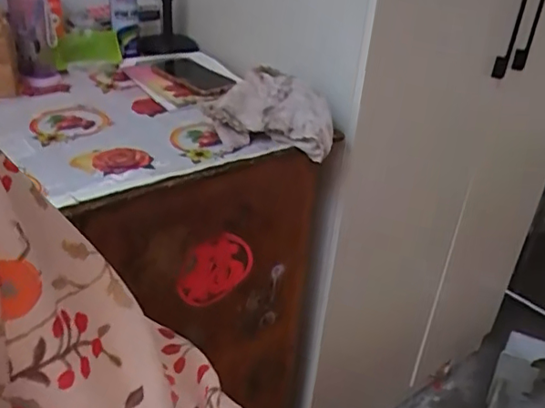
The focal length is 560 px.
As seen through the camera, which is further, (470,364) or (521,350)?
(470,364)

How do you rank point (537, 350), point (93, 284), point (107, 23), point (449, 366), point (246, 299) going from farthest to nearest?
point (449, 366)
point (537, 350)
point (107, 23)
point (246, 299)
point (93, 284)

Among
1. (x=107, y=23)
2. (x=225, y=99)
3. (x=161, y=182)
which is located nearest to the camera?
(x=161, y=182)

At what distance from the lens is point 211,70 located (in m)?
1.028

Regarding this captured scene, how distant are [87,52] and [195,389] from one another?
0.818 meters

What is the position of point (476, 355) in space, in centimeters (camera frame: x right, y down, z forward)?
(63.3, 47.2, 175.4)

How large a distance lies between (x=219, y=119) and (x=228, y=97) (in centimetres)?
5.8

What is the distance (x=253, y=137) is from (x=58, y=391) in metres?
0.581

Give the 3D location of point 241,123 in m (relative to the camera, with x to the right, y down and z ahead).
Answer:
(-0.044, -0.113, 0.790)

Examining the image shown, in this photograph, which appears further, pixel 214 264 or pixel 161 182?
pixel 214 264

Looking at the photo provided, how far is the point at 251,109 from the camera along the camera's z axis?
798 mm

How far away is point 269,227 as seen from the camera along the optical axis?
33.96 inches

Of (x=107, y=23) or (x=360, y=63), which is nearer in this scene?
(x=360, y=63)

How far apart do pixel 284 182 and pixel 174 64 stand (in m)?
0.462

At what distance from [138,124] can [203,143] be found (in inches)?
4.63

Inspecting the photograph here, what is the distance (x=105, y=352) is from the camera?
27.9 cm

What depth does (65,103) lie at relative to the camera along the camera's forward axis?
2.889 ft

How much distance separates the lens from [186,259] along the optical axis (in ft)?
2.655

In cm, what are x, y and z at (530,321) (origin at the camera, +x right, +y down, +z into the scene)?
(83.2, 37.7, 181.6)

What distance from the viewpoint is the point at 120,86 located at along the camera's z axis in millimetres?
967

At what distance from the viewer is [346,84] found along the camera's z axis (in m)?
0.931

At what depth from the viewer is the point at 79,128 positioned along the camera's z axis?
2.671ft

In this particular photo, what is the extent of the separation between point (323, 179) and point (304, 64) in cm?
24.1
